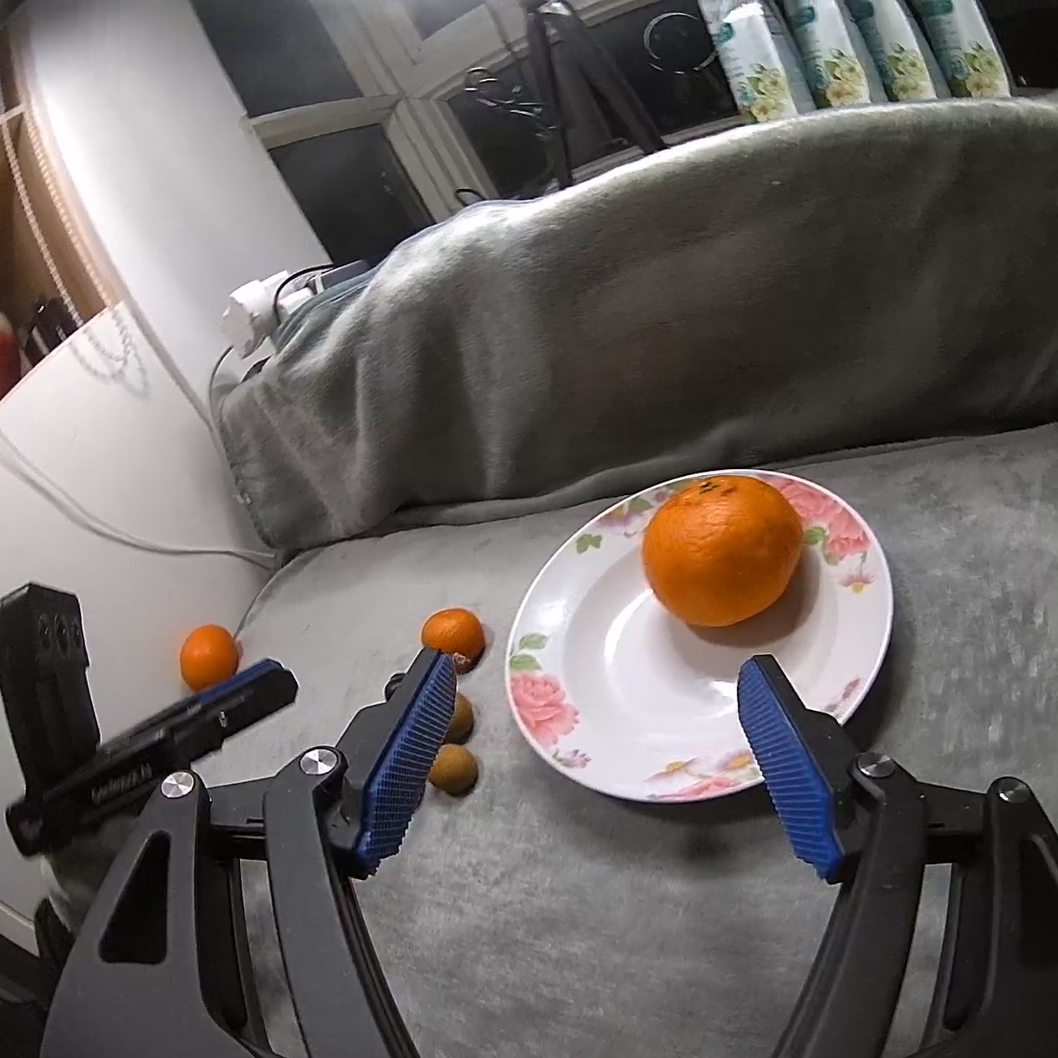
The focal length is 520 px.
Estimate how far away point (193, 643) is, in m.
0.395
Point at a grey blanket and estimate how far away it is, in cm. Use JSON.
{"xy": [702, 945], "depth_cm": 13.4}
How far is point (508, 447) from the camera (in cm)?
36.6
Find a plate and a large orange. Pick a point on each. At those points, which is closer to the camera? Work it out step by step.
Plate: pixel (619, 692), depth ≈ 23.4 cm
Large orange: pixel (721, 549), depth ≈ 19.9 cm
Depths: 19.9 < 23.4
Closer to the camera: large orange
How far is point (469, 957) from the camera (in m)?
0.156
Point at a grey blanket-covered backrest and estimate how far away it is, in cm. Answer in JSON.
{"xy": [888, 273], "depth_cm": 21.0}
